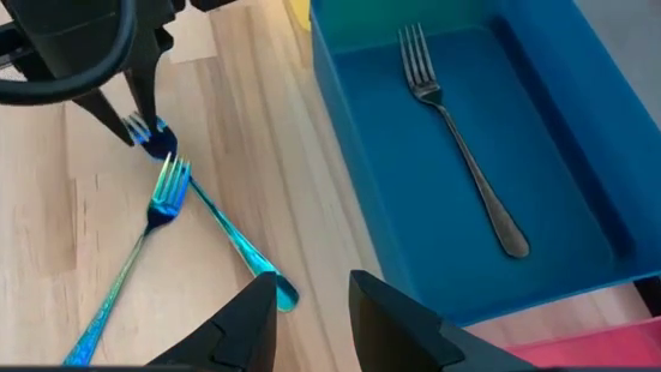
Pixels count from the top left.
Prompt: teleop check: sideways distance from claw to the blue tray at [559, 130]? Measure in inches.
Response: right 8.2 inches

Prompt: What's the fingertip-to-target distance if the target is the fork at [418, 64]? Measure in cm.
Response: 28.9 centimeters

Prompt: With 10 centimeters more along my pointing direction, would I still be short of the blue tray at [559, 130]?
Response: yes

